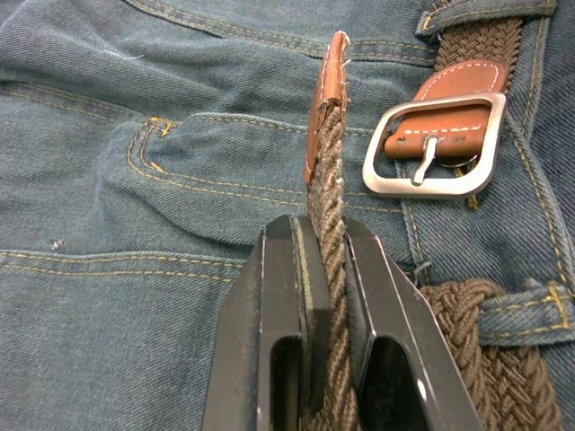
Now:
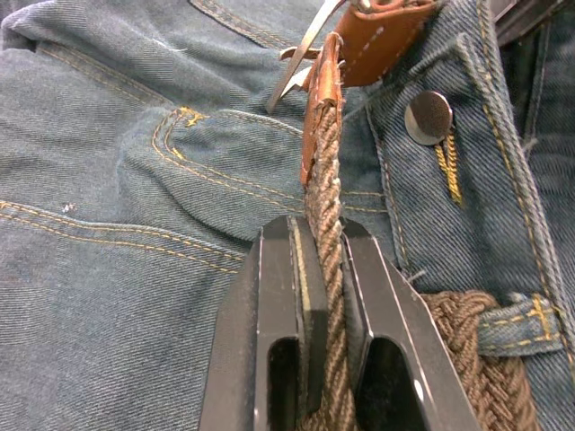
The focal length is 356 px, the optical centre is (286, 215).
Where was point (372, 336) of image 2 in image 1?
on the gripper
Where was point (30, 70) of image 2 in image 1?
out of view
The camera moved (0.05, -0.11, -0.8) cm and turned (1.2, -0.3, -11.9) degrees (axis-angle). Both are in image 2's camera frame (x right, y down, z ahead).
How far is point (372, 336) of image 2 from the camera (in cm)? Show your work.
Match in image 1: it moves with the camera, so can't triangulate
Depth by eye ≈ 5.7 cm
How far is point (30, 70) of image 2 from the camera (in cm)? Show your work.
Match in image 1: out of view, so can't triangulate
Depth by eye ≈ 16.7 cm
